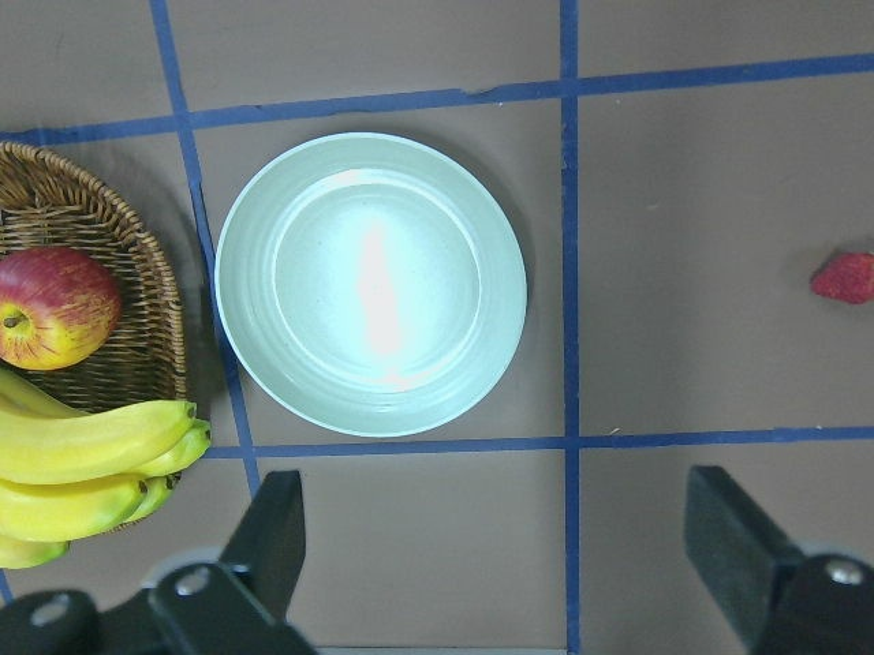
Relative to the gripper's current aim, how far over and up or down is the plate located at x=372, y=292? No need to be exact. Left 7 cm, up 1 cm
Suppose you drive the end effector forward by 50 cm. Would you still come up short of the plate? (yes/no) No
